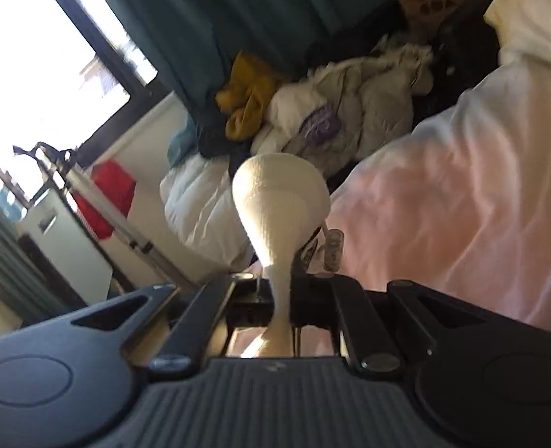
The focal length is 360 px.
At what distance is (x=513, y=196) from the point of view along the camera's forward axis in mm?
298

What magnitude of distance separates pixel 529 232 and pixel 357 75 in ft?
2.61

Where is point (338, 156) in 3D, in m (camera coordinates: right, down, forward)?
(0.169, -0.182, 0.949)

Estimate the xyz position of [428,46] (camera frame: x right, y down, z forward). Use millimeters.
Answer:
(555, -623, 1095)

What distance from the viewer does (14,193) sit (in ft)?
4.54

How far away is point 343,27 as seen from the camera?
1311mm

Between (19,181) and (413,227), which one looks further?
(19,181)

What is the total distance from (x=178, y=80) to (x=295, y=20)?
528mm

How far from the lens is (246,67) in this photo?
1.09m

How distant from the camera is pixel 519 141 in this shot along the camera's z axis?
318 millimetres

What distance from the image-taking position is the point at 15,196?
1.39 meters

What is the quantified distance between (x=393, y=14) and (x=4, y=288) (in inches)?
89.27

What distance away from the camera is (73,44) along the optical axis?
1.29 meters

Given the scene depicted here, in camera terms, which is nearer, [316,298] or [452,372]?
[452,372]

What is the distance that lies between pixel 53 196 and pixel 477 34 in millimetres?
1299

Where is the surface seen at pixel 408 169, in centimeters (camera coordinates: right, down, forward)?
(16.6, -6.4, 42.5)

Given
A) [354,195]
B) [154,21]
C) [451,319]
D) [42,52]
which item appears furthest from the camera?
[42,52]

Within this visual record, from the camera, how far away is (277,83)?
3.296 feet

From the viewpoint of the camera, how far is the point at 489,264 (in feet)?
0.96

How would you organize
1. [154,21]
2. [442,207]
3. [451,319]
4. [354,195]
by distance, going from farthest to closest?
1. [154,21]
2. [354,195]
3. [442,207]
4. [451,319]

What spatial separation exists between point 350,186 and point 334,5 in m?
1.16

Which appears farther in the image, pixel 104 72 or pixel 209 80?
pixel 104 72

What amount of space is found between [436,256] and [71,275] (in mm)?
874
